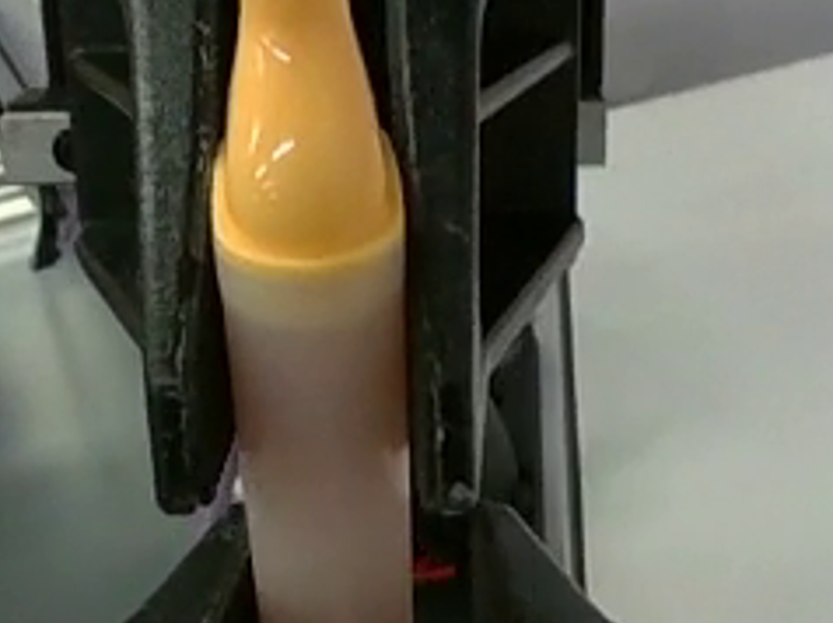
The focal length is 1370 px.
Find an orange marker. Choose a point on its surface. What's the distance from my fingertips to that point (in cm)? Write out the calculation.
Where the fingertips would meet: at (368, 548), depth ≈ 14.9 cm
Orange marker: at (309, 232), depth ≈ 9.5 cm
Ahead = object depth - fingertip depth = 9.5 - 14.9 = -5.4 cm
Right of the fingertips ≈ -0.3 cm
Down from the fingertips ≈ -2.9 cm
Distance = √(ahead² + right² + down²) = √((-5.4)² + (-0.3)² + (-2.9)²) = 6.1 cm
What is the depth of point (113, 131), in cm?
16.2
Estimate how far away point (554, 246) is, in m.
0.162
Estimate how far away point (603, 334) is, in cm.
59.3
